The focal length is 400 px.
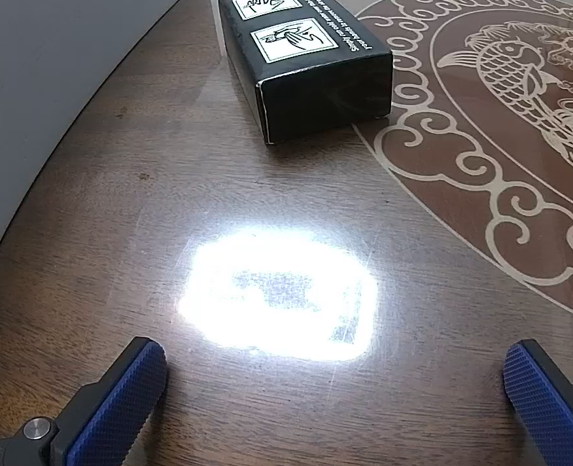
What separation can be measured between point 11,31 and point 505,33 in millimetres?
302

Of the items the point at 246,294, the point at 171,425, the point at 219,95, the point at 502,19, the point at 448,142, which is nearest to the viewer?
the point at 171,425

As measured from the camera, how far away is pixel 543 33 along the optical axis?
9.17 inches

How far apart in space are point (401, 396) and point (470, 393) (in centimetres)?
2.2

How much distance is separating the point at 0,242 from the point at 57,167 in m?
0.05

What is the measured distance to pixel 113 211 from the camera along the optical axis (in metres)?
0.17

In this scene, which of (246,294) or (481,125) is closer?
(246,294)

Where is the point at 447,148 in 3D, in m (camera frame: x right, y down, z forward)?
(0.071, -0.038, 0.168)

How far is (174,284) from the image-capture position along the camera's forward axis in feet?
0.47

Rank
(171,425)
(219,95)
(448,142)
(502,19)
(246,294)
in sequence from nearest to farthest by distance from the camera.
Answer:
(171,425) < (246,294) < (448,142) < (219,95) < (502,19)

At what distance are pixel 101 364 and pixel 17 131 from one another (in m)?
0.12

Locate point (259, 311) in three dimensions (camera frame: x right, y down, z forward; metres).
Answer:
(-0.009, 0.026, 0.132)

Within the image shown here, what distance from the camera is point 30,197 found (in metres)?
0.18

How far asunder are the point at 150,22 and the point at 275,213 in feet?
0.70

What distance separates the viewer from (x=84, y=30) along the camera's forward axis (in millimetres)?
195

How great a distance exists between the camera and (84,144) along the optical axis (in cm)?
19.5

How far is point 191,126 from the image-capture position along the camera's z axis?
0.631ft

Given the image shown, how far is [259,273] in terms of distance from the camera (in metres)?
0.14

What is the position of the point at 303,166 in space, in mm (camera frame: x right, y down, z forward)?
(7, -28, 169)

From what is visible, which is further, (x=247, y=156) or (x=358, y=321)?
(x=247, y=156)

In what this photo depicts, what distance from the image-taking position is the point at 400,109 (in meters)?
0.19

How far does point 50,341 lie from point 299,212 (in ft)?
0.36
